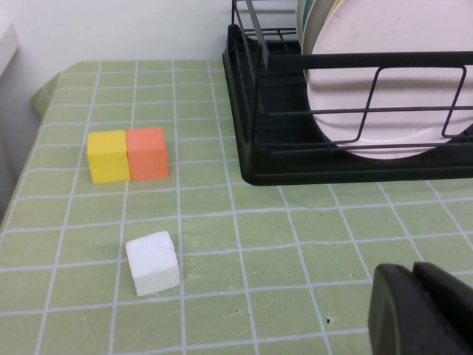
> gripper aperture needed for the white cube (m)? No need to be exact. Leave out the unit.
0.03
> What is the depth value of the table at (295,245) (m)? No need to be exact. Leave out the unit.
0.39
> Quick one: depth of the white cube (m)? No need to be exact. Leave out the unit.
0.33
